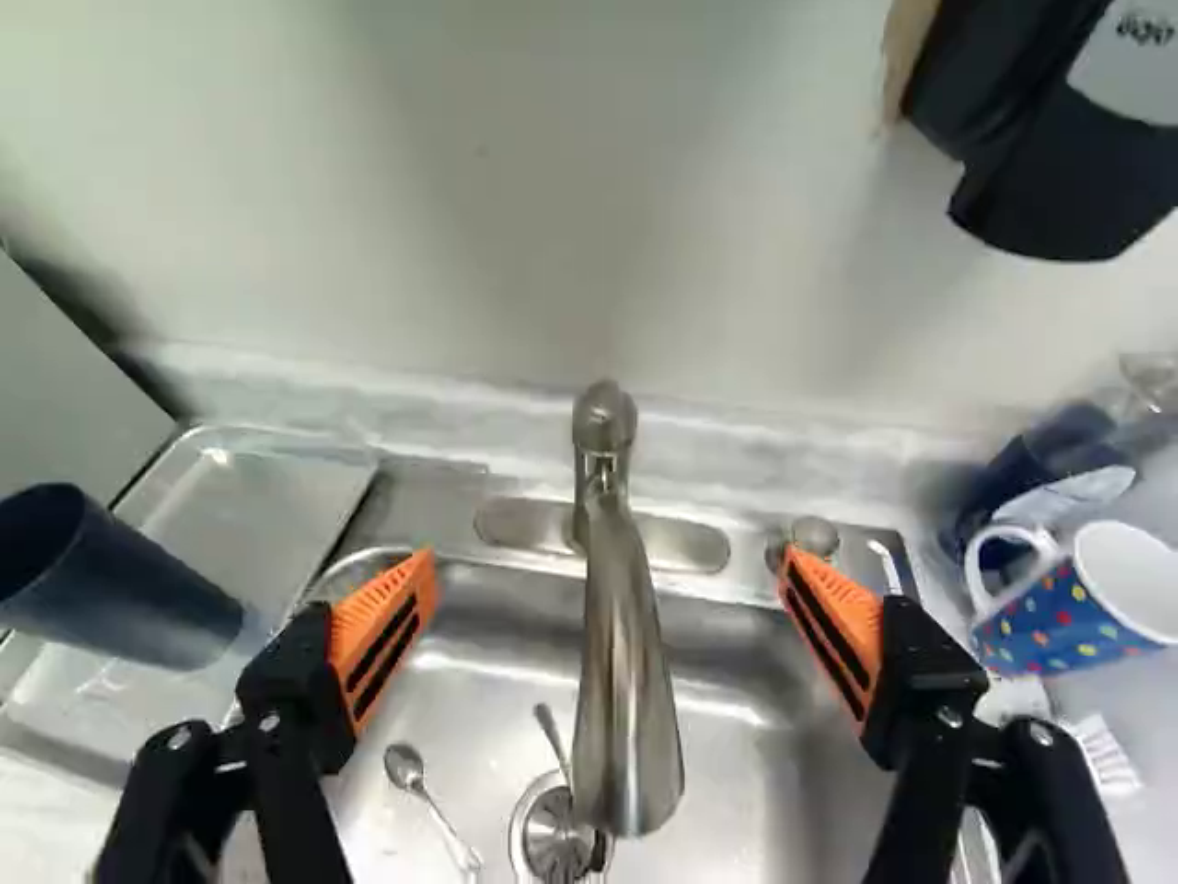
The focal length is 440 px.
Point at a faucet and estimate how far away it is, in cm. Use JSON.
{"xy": [628, 682], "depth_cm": 19.0}
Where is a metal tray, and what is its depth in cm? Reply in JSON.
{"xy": [258, 488], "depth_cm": 47.6}
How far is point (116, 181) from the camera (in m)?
0.337
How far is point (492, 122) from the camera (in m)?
0.275
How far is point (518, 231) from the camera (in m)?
0.328
